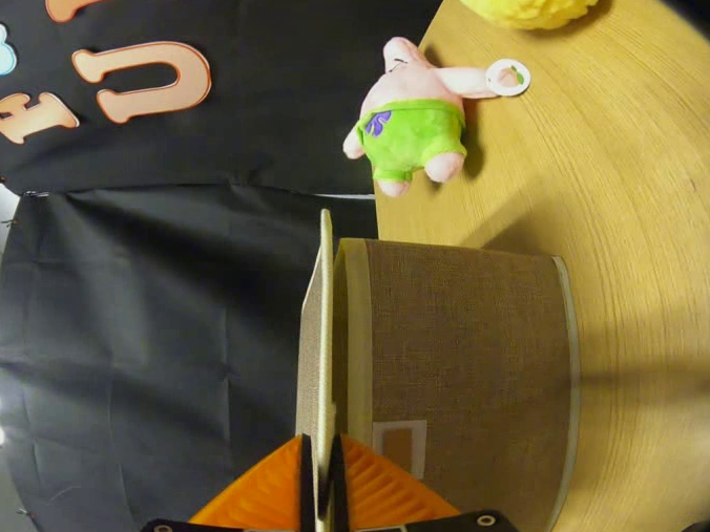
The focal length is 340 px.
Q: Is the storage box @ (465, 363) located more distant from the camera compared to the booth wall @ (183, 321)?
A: no
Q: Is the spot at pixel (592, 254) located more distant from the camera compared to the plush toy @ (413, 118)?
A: no
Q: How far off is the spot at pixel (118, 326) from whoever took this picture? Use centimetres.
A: Measured from the camera, the spot at pixel (118, 326) is 78 centimetres away.
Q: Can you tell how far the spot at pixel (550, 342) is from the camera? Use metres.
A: Along the camera's viewing axis, the spot at pixel (550, 342) is 0.20 metres out.
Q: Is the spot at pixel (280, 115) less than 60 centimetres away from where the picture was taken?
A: no
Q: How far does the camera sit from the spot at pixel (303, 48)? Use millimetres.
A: In camera coordinates, the spot at pixel (303, 48) has a depth of 573 millimetres.
